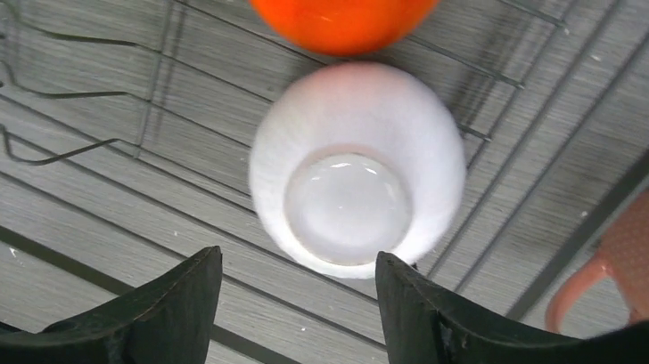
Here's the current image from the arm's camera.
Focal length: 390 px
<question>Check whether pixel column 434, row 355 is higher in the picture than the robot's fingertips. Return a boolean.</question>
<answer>False.</answer>
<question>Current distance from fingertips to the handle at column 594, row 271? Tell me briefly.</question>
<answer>Measured from the fingertips, the handle at column 594, row 271 is 18.7 cm away.</answer>
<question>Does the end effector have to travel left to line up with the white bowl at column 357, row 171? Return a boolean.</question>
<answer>false</answer>
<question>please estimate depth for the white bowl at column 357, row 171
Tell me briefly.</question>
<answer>The distance from the camera to the white bowl at column 357, row 171 is 16.0 cm.</answer>
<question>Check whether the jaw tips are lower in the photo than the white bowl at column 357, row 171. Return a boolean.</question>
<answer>True.</answer>
